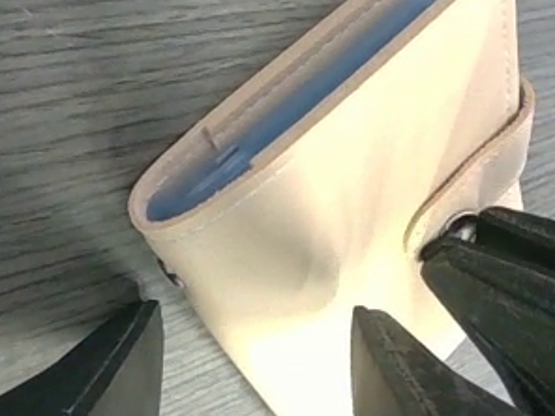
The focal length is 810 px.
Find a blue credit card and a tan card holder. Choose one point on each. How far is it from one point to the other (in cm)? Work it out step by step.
Blue credit card: at (229, 163), depth ≈ 13.7 cm
Tan card holder: at (291, 205), depth ≈ 13.5 cm
Offset in the image plane ≈ 1.3 cm
Depth offset = 13.7 - 13.5 = 0.2 cm
Straight-line distance = sqrt(offset in the image plane^2 + depth offset^2) = sqrt(1.3^2 + 0.2^2) = 1.3 cm
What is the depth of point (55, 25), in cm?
10.8
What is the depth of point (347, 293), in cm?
16.2
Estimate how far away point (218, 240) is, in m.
0.13
